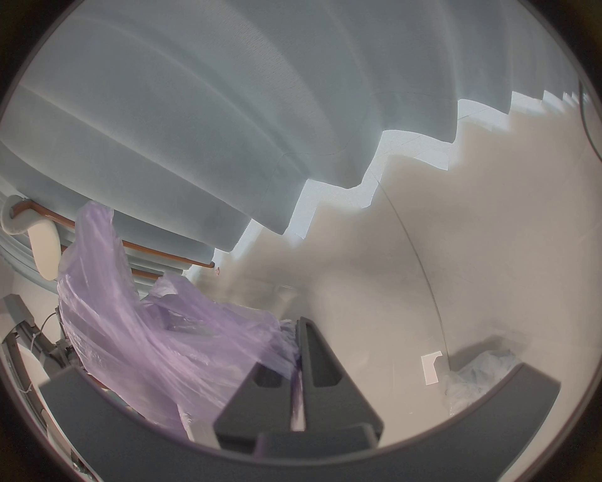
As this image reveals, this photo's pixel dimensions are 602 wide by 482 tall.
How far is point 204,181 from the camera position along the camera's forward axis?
204 millimetres

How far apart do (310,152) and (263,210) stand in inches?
5.14

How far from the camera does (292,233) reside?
1.223ft

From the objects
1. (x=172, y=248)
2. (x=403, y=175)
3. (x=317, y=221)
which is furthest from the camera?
(x=172, y=248)

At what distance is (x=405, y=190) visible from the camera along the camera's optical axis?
254mm

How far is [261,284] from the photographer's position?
1.226 ft

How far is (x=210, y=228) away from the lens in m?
0.38

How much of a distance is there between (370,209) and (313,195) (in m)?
0.14

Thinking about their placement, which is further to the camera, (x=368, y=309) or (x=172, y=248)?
(x=172, y=248)

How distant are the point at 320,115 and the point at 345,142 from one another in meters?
0.06

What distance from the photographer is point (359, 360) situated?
21.4 cm

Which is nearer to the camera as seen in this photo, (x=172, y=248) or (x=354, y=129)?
(x=354, y=129)

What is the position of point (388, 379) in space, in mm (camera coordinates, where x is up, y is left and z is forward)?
(-207, -132, 177)

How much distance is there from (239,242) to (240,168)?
29.3 centimetres

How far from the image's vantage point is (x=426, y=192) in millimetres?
229

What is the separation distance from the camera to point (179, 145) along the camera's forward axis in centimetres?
16.4

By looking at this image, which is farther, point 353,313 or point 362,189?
point 362,189

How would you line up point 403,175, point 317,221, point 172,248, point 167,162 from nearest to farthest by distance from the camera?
1. point 167,162
2. point 403,175
3. point 317,221
4. point 172,248

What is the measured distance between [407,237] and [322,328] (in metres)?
0.22

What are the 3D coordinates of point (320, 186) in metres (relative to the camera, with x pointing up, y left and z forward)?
(0.128, -0.047, 0.371)

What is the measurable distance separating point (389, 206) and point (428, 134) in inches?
6.13

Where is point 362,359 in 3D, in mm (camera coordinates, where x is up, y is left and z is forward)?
(-187, -98, 212)

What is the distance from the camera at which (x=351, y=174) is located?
0.25m
